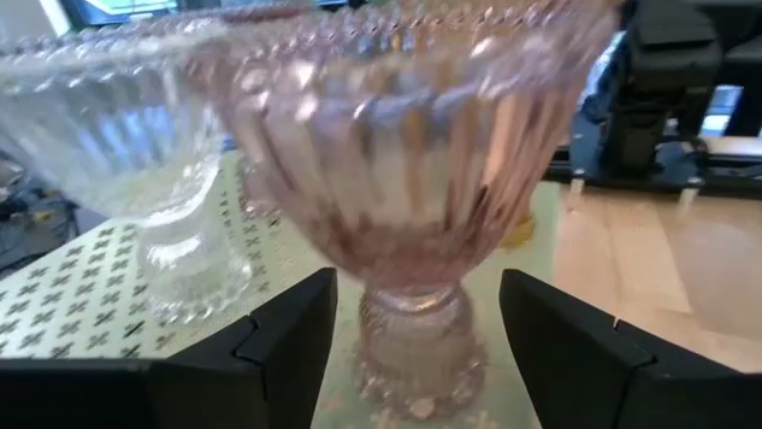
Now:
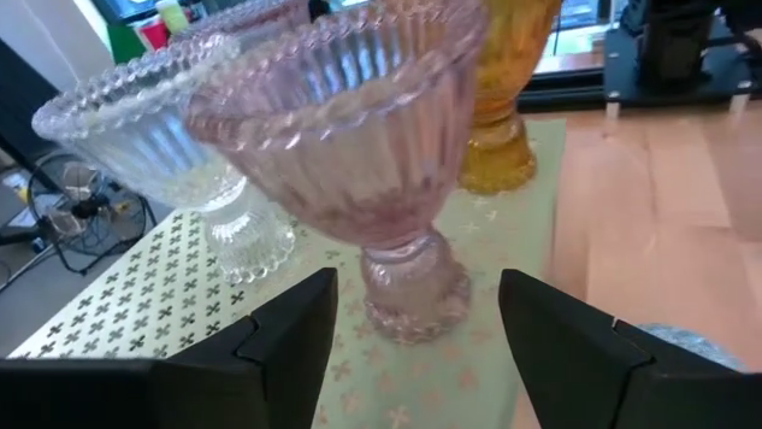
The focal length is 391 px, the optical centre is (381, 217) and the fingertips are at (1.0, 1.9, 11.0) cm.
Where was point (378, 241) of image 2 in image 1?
[390, 282]
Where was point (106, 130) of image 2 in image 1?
[23, 92]
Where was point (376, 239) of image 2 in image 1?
[388, 278]
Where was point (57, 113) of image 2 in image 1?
out of view
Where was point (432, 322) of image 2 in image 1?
[432, 397]
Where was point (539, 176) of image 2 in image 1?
[536, 237]
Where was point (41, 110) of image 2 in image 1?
out of view
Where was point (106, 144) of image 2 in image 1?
[28, 119]
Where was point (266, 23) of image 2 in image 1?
[261, 23]
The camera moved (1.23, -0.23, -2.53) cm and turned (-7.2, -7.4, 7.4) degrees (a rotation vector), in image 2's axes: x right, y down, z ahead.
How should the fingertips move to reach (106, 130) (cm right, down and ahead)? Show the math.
In image 1: (23, 92)
Lens distortion: small
Without the rotation = (23, 92) rotated by (7.2, 7.4, -7.4) degrees = (80, 94)
Parallax in y = 94 - 130 = -36 px
Pixels from centre = 94 - 217 = -123 px
Depth = (focal length * move down - pixels from centre * move ahead) / parallax = (391 * (-0.23) - (-123) * (-2.53)) / (-36) = (-89.93 - 311.19) / (-36) = -401.12 / (-36) = 11.1 cm
Right of the camera = (x - centre x) * depth / focal length = (106 - 381) * 11.1 / 391 = -7.8 cm
Down from the camera = (y - centre y) * depth / focal length = (130 - 217) * 11.1 / 391 = -2.5 cm
Offset = (right, down, depth) - fingertips = (-7.8, -2.5, 11.1) - (1.0, 1.9, 11.0) = (-8.8, -4.4, 0.1) cm
If I closed now, would that point be between the fingertips? no
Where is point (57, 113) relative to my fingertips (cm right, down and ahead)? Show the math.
In image 1: out of view, so can't triangulate
Depth by eye ≈ 12.5 cm
Right of the camera = (x - centre x) * depth / focal length = (57 - 381) * 12.5 / 391 = -10.4 cm
Down from the camera = (y - centre y) * depth / focal length = (113 - 217) * 12.5 / 391 = -3.3 cm
Offset = (right, down, depth) - fingertips = (-10.4, -3.3, 12.5) - (1.0, 1.9, 11.0) = (-11.4, -5.2, 1.5) cm
If I closed now, would that point be between the fingertips? no
